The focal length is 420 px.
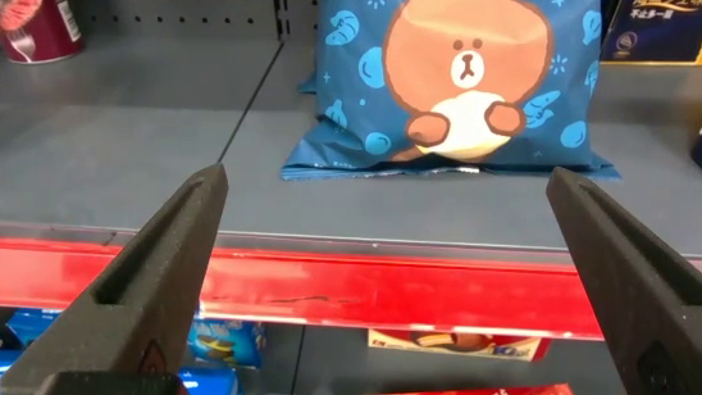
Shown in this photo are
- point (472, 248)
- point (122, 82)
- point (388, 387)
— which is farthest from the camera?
point (388, 387)

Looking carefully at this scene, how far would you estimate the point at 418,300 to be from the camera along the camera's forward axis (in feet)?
0.759

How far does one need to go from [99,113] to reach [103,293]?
0.314m

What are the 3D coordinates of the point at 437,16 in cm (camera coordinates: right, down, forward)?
(4.8, -10.0, 22.8)

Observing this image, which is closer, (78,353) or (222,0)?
(78,353)

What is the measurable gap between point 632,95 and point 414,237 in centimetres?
27.5

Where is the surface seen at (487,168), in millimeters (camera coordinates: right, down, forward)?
(91, -19, 275)

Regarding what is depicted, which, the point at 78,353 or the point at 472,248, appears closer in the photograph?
the point at 78,353

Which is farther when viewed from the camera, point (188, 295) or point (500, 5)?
point (500, 5)

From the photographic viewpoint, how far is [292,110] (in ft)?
1.114

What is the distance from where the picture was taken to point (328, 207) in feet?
0.823

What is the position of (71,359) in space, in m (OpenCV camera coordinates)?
(-0.043, 0.025, 0.065)

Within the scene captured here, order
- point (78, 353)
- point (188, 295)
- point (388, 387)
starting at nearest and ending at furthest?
point (78, 353)
point (188, 295)
point (388, 387)

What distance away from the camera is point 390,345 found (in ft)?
2.094

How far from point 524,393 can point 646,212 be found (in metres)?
0.321

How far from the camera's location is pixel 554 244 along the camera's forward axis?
0.739 feet

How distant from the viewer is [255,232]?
0.234m

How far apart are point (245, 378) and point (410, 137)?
0.499 m

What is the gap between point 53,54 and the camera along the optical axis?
41.1 cm

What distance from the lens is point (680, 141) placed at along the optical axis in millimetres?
303

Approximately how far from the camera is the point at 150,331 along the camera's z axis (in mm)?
77

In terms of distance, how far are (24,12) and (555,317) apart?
49.7cm
